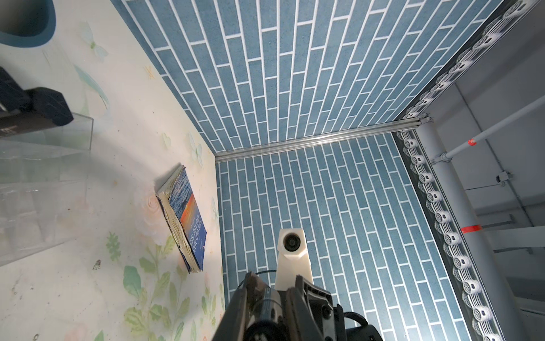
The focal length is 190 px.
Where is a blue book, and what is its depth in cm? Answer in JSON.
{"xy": [186, 221], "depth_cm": 42.7}
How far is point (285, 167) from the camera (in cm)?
84.1
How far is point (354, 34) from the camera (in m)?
0.468
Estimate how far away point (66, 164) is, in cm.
21.0
